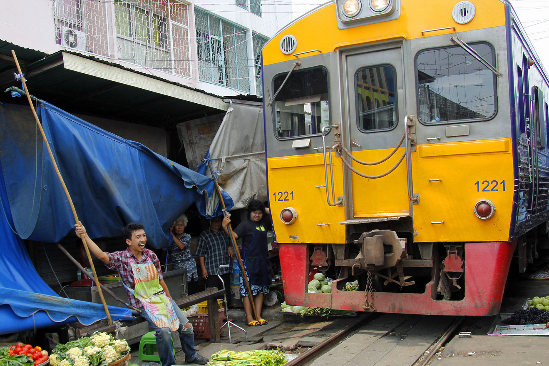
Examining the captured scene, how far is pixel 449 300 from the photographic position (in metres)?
5.44

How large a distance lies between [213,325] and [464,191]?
11.3 ft

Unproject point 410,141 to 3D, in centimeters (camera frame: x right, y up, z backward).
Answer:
(148, 45, -543)

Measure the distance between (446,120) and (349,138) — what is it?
3.56 feet

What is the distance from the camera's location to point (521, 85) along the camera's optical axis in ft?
19.1

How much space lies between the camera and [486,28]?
5232mm

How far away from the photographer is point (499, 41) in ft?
17.0

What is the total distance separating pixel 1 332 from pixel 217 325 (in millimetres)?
2816

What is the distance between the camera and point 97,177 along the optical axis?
5309mm

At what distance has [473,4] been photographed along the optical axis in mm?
5280

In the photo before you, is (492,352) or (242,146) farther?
(242,146)

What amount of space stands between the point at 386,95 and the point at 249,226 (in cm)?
274

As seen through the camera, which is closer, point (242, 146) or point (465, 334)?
point (465, 334)

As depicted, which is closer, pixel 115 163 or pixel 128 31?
pixel 115 163

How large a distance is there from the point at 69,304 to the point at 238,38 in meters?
13.4

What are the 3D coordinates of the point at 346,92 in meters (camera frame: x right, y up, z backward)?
(0.85, 1.07, -5.87)

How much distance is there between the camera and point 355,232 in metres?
5.79

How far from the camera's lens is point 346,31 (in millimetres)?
5828

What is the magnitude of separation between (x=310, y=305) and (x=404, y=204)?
1643 millimetres

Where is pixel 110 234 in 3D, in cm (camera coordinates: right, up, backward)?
(-189, -60, -561)

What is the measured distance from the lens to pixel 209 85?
14.4m

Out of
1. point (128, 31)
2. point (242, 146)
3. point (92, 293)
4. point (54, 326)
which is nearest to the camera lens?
point (54, 326)

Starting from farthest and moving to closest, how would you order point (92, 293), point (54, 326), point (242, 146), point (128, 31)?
point (128, 31)
point (242, 146)
point (92, 293)
point (54, 326)
